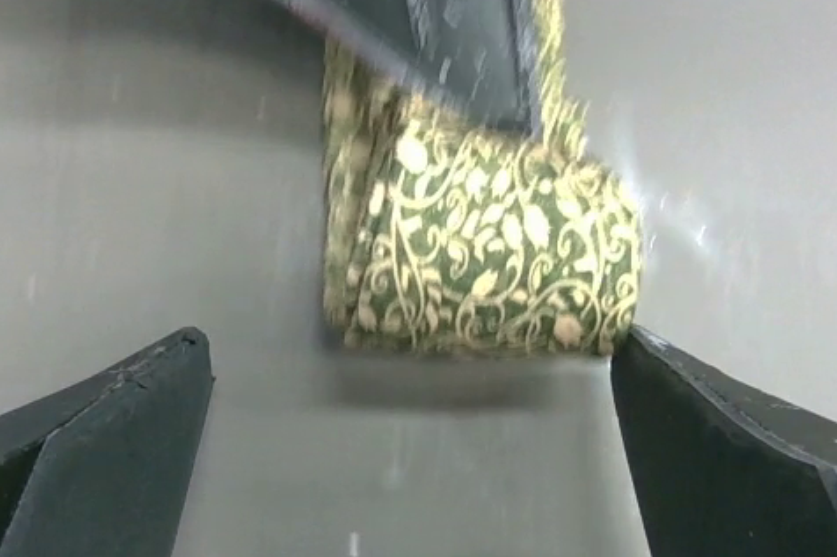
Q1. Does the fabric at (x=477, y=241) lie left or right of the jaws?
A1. right

